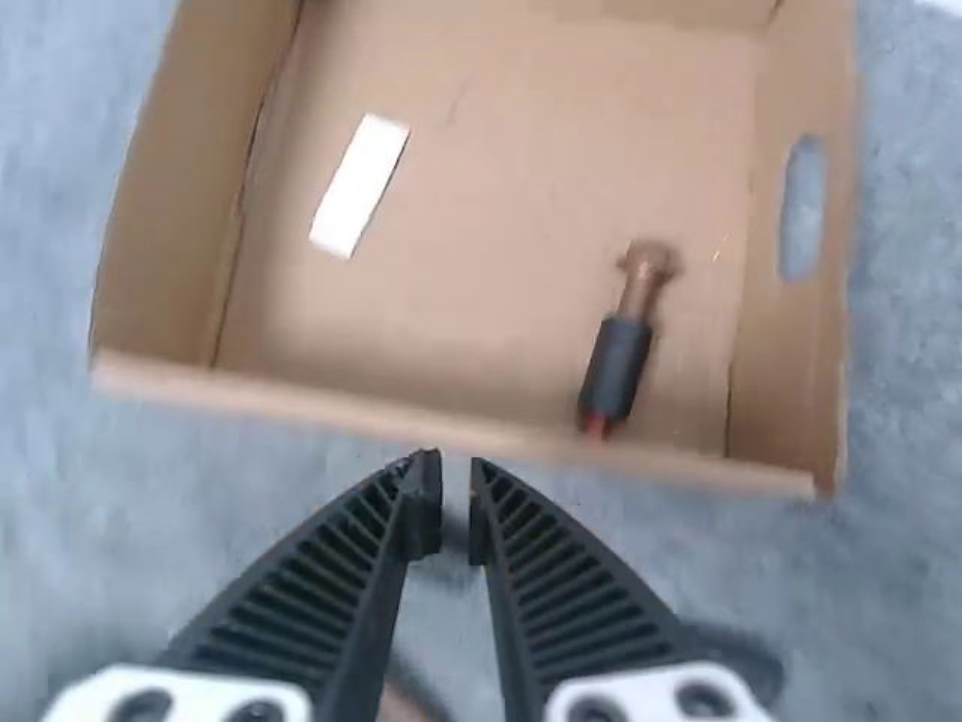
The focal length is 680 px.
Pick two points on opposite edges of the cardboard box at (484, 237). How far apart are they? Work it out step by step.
True span ≈ 20.0 cm
Edges: (110, 224), (849, 250)
Span in the image = √((849 − 110)² + (250 − 224)²) = 739 px
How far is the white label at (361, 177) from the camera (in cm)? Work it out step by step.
True span ≈ 5.6 cm
Edges: (325, 252), (389, 121)
Span in the image = √((389 − 325)² + (252 − 121)²) = 146 px
Depth = focal length × true span ÷ span in the image = 680 × 5.6 ÷ 146 = 26.1 cm
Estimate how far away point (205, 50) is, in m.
0.208
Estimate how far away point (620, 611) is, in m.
0.089
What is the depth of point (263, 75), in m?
0.246
